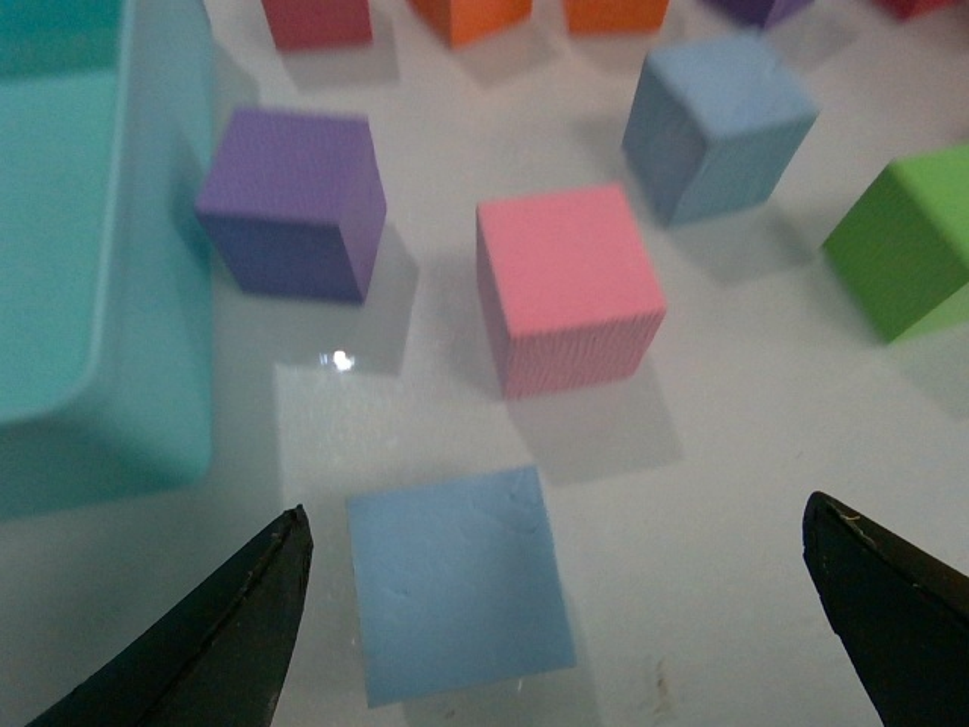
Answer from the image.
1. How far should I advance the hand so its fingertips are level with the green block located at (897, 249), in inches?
Around 7.0 in.
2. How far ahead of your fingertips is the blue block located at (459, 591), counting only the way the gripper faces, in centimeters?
Around 4.1 cm.
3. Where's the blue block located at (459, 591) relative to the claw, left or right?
Left.
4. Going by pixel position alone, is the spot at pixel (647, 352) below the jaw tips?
No.
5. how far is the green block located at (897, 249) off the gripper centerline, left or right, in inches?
6.8 in to the right.
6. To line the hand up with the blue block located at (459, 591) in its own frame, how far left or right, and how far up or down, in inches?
0.6 in to the left and 2.8 in down.
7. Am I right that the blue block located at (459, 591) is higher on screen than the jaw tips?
No.
